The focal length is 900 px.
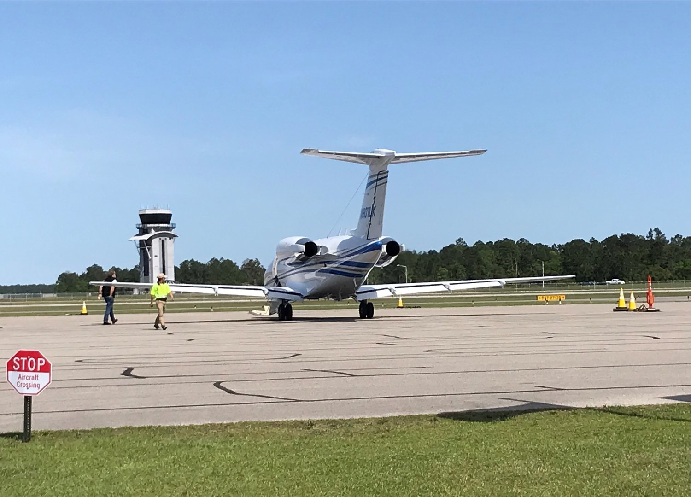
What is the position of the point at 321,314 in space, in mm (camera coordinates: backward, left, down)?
(-47812, 1288, 3510)

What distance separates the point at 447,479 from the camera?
7098 millimetres

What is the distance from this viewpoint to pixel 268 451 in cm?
834

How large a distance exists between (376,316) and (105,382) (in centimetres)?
2875

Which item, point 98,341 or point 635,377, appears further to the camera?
point 98,341

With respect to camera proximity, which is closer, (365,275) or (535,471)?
(535,471)

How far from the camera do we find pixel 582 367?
626 inches

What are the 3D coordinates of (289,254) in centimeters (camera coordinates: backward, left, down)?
(-4181, 259, 30)

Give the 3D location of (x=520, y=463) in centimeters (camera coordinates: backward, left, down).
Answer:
(-757, -147, 181)

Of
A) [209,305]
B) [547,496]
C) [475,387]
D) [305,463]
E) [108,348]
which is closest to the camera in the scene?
[547,496]

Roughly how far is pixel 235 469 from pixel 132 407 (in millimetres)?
4509

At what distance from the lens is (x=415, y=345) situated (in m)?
21.9

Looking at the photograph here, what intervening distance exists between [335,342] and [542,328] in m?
8.04

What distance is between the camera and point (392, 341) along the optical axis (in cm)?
2384

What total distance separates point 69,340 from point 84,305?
29296 mm

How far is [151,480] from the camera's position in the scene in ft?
23.7

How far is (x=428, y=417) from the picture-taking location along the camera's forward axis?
34.0ft

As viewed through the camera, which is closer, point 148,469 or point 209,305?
point 148,469

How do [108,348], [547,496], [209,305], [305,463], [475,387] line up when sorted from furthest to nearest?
[209,305], [108,348], [475,387], [305,463], [547,496]

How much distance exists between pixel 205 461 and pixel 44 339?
67.8 ft

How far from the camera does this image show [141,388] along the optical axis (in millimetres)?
13750

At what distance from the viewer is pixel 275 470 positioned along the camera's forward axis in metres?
7.54

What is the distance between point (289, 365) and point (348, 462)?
9.31m
